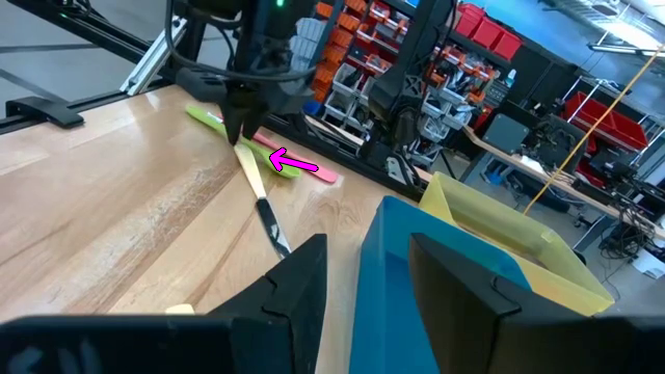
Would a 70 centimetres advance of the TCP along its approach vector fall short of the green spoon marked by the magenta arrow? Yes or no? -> No.
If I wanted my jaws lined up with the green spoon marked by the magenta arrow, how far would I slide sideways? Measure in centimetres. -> 9.6 centimetres left.
